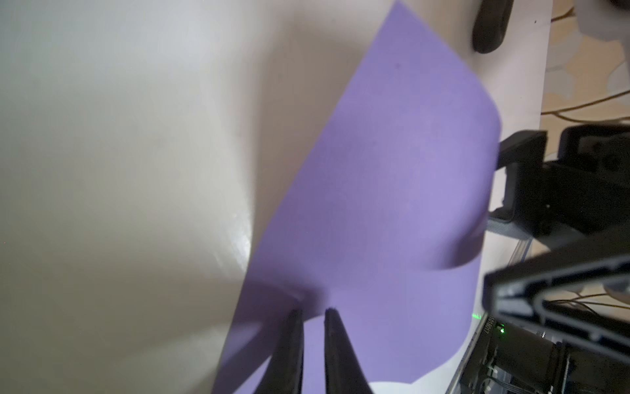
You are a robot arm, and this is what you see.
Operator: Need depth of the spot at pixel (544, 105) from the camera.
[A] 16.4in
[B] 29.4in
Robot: [A]
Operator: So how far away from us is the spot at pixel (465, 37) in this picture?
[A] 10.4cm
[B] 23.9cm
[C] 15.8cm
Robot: [C]
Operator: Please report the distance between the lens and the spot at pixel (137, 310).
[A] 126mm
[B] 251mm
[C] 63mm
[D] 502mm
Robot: [C]
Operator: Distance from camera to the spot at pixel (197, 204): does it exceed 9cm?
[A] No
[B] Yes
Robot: [A]
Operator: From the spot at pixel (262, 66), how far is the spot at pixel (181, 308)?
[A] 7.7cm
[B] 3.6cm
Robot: [A]
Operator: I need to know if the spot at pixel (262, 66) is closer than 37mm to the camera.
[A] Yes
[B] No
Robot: [B]
